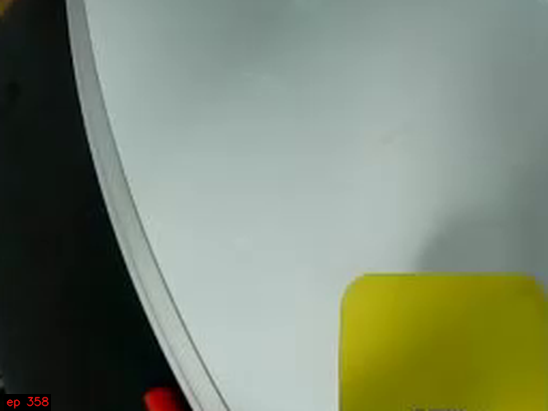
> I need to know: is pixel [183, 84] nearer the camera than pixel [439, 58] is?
No.
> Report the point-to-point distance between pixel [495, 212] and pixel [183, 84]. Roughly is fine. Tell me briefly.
approx 17 cm
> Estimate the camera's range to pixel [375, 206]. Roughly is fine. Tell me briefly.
Maybe 18 cm.
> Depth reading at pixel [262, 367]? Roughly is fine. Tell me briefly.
18 cm, roughly.
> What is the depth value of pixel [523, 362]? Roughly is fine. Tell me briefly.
Pixel [523, 362] sits about 8 cm away.
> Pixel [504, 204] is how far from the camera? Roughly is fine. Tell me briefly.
16 cm from the camera.
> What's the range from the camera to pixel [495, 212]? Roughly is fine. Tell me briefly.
Roughly 16 cm from the viewpoint.
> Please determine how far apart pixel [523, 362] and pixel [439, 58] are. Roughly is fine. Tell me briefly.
~14 cm
